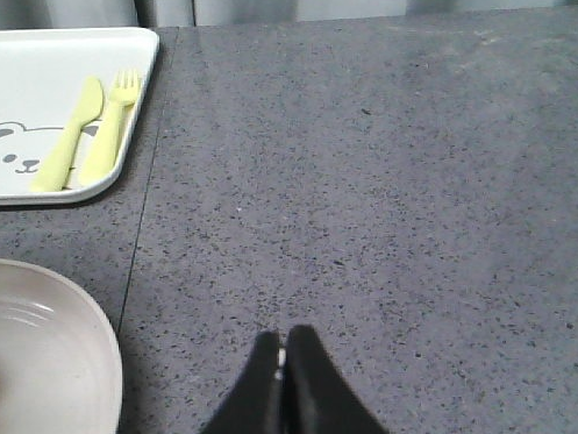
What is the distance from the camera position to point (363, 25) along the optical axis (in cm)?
60.0

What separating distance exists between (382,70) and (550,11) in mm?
230

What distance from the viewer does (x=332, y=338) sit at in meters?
0.301

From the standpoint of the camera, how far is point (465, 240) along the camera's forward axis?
35.5 cm

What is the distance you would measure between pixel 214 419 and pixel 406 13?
620 millimetres

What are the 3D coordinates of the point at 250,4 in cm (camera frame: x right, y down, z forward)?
(-4.1, -22.8, 61.6)

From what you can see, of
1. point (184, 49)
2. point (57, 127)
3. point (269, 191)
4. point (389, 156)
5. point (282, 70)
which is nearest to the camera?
point (269, 191)

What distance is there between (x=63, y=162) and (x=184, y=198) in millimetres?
96

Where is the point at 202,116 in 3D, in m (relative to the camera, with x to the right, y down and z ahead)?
(-0.071, -0.082, 0.469)

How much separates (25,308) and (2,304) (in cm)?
1.3

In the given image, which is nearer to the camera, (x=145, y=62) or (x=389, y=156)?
(x=389, y=156)

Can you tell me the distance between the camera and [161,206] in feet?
1.257

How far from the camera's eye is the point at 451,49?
1.817ft

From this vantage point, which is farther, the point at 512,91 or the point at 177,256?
the point at 512,91

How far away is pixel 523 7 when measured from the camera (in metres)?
0.641

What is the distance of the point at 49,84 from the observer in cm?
50.7

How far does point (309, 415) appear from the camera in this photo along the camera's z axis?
0.266 ft

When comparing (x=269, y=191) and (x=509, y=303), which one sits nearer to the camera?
(x=509, y=303)

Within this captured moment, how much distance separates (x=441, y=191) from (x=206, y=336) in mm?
190

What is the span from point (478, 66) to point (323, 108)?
15.9cm

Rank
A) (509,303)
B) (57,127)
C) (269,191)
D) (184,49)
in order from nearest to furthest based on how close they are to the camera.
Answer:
(509,303), (269,191), (57,127), (184,49)

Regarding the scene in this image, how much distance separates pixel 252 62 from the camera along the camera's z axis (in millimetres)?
542

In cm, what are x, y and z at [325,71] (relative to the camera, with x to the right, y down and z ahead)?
(3.3, -13.3, 52.6)
